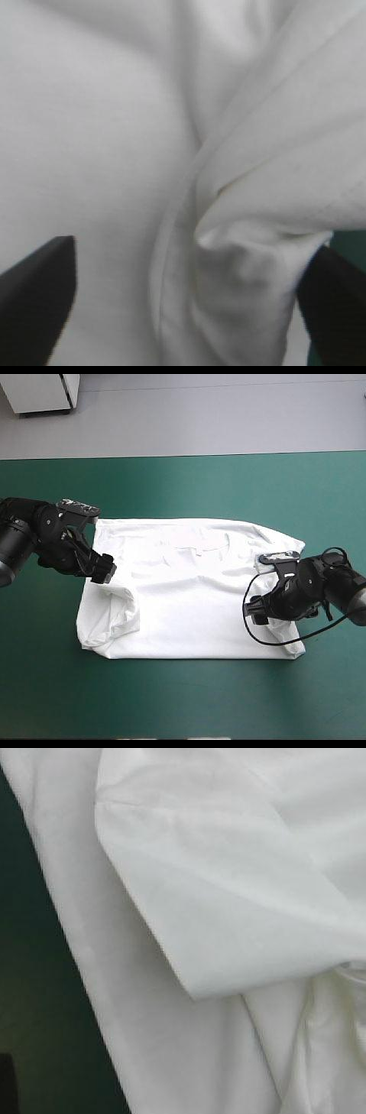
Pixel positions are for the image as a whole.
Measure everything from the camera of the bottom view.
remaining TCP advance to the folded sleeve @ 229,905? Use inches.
Something like 4.4 in.
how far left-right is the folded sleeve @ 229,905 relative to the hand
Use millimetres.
Just about 15 mm right.
